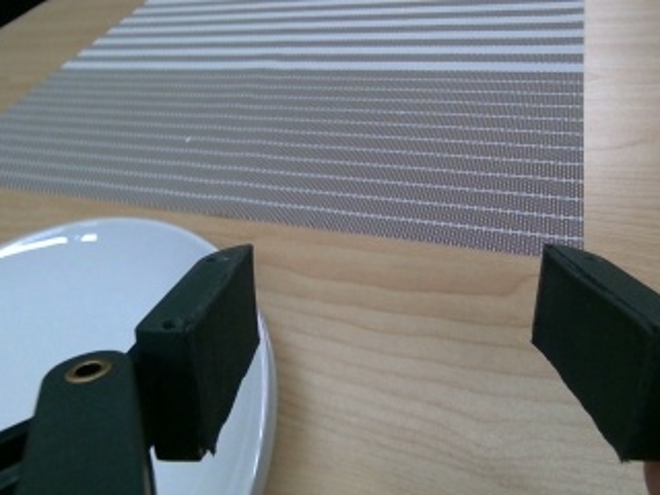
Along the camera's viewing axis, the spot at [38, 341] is 0.21 meters out.
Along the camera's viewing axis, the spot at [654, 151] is 0.21 meters out.
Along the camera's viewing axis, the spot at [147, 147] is 0.31 meters out.
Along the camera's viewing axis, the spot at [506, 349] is 0.17 meters out.
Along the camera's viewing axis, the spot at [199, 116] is 0.33 meters out.
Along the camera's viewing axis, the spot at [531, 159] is 0.23 meters out.
